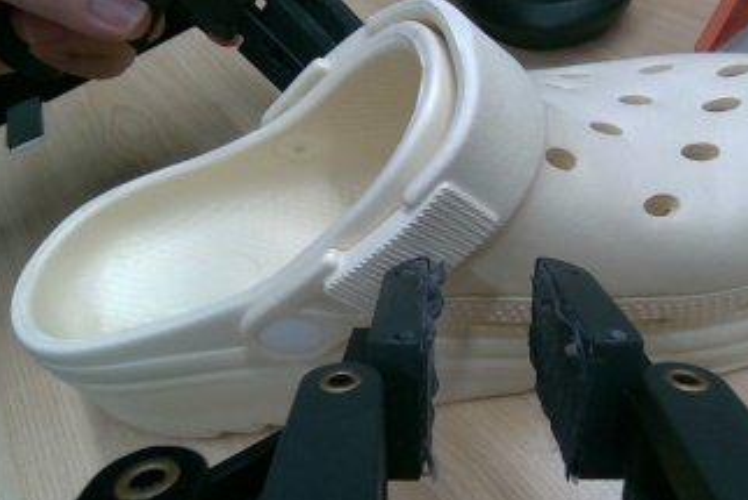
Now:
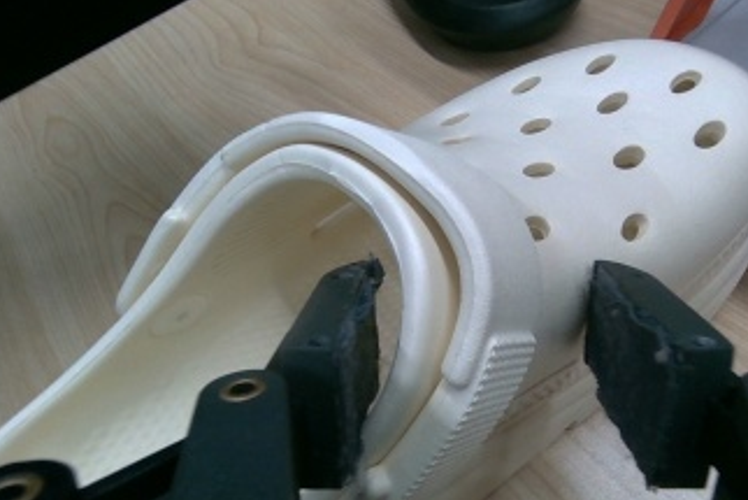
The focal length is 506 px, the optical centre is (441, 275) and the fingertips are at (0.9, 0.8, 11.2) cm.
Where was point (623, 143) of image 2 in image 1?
[703, 138]
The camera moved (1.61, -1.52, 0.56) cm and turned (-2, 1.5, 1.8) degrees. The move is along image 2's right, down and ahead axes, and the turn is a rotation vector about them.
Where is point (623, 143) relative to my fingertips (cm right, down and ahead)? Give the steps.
Same point in image 1: (703, 138)
Lens distortion: small
With the camera's turn undone = (703, 138) rotated by (2, -1.5, -1.8) degrees = (684, 113)
Disparity in x = 684 - 623 = 61 px
Pixels from centre = 684 - 441 = 243 px
Depth = (focal length · move right - pixels from centre · move ahead) / disparity = (506 · 1.61 - 243 · 0.56) / 61 = (814.66 - 136.08) / 61 = 678.58 / 61 = 11.1 cm
Right of the camera = (x - centre x) · depth / focal length = (623 - 441) · 11.1 / 506 = 4.0 cm
Down from the camera = (y - centre y) · depth / focal length = (143 - 275) · 11.1 / 506 = -2.9 cm
Offset = (right, down, depth) - fingertips = (4.0, -2.9, 11.1) - (0.9, 0.8, 11.2) = (3.1, -3.7, -0.1) cm
Between the fingers? no
